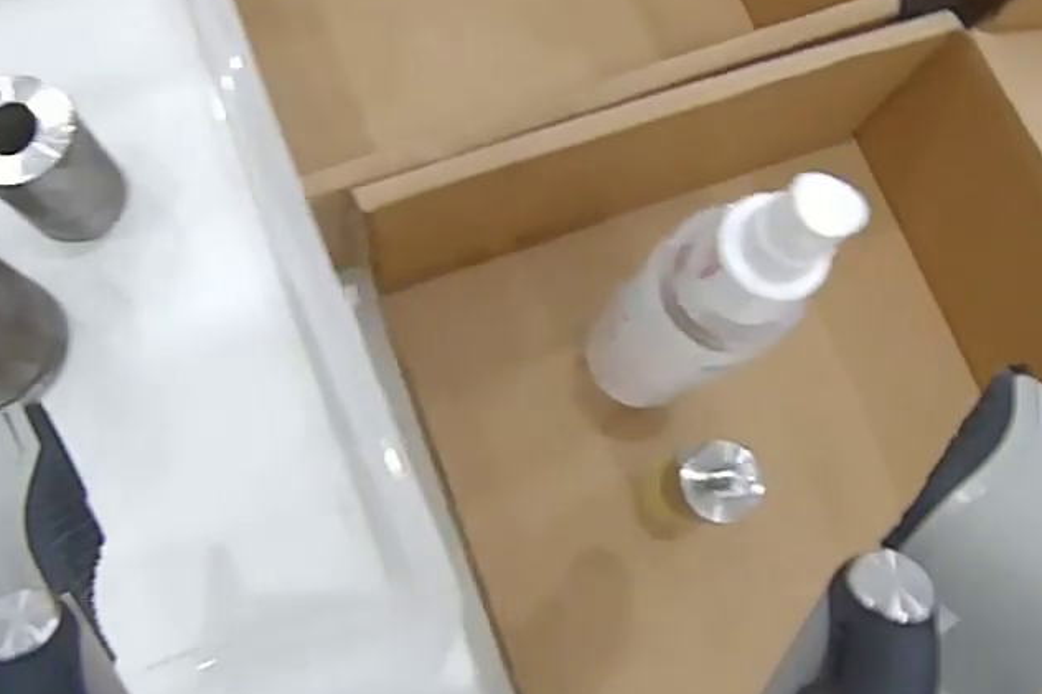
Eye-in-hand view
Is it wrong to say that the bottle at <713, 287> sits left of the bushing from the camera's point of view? yes
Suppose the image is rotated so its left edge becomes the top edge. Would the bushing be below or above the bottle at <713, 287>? above
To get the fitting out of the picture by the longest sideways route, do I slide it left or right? left
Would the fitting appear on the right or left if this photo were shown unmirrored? right
